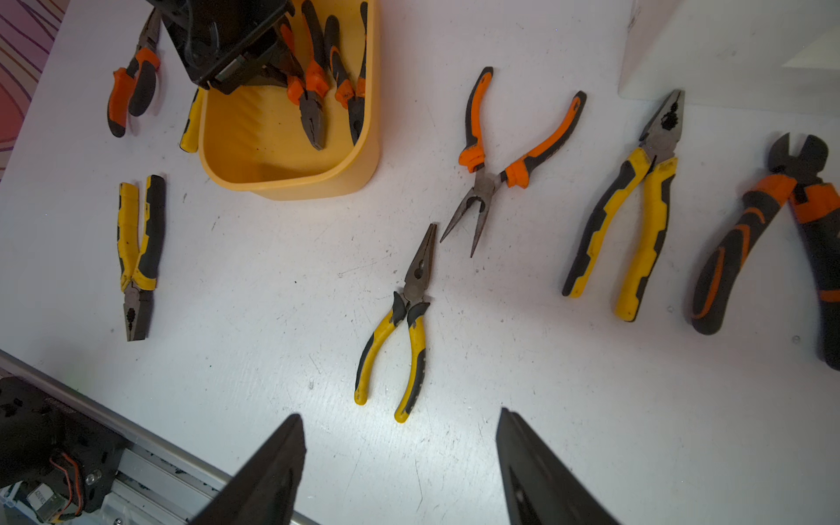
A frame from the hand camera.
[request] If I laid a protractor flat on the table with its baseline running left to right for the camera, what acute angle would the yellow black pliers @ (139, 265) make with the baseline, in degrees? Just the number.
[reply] 84
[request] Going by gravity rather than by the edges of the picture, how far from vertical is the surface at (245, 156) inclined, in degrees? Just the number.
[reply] 12
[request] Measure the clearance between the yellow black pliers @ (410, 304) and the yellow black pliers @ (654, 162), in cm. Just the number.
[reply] 11
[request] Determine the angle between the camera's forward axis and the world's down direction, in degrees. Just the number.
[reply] 13
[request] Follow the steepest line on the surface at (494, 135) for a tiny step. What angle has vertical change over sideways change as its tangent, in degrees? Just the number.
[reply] 0
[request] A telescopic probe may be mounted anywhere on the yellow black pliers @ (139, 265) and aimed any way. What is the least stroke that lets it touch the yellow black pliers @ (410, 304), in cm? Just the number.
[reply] 25
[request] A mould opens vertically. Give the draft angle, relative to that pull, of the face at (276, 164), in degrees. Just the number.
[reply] 87
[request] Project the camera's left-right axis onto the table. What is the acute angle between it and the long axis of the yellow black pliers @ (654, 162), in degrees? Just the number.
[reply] 66
